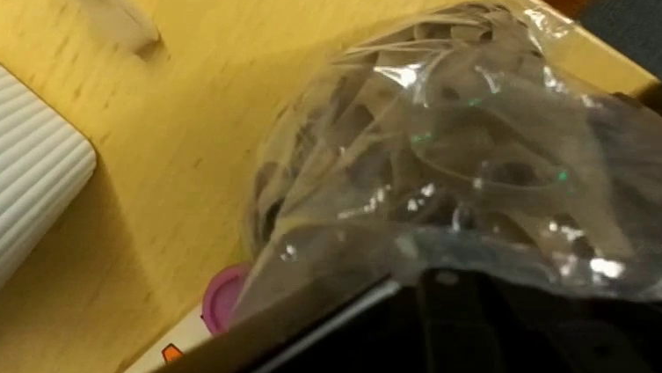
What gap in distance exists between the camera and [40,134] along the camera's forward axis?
319 millimetres

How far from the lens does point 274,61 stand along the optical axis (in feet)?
1.100

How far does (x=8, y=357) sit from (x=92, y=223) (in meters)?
0.114

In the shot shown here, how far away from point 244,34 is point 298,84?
0.122 ft

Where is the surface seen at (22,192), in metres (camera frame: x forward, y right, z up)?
(0.277, -0.131, -0.002)

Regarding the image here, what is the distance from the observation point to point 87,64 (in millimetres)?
341

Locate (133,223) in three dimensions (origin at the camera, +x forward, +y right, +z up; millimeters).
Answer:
(372, -113, -21)

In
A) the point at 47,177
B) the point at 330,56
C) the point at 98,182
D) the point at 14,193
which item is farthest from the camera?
the point at 98,182

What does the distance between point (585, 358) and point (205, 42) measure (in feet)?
0.912

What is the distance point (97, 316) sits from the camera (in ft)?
1.296

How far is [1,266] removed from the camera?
24.9 centimetres

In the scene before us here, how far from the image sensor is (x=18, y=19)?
0.335 meters

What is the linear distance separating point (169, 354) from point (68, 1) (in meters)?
0.207

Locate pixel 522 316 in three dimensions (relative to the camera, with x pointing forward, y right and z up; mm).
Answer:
(113, 34, -23)

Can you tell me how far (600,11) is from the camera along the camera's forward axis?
41.07 inches

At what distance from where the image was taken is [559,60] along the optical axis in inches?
12.86

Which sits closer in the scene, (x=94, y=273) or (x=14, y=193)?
(x=14, y=193)

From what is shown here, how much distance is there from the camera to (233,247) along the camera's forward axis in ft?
1.228

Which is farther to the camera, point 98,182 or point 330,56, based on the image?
point 98,182

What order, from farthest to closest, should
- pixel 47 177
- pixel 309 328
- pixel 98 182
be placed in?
pixel 98 182 → pixel 47 177 → pixel 309 328

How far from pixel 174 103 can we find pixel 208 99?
0.019m

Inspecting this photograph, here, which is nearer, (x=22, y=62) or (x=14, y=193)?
(x=14, y=193)

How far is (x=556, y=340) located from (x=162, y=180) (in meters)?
0.294
